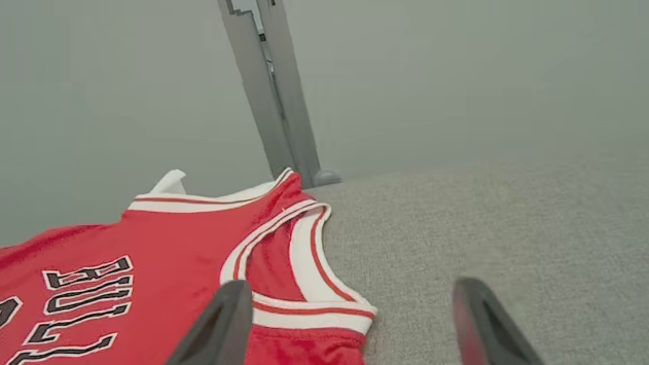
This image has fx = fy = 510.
Q: Does the camera see point (44, 246) at a greater distance than point (241, 153)?
A: No.
Q: Which is nearest the camera out of point (341, 209) and point (47, 322)?
A: point (47, 322)
Q: Camera distance of point (341, 56), in cm? Just the number.
A: 65.3
Q: Measure the straight-line distance from point (524, 137) to point (410, 9). Use cm. Just the number.
A: 22.8
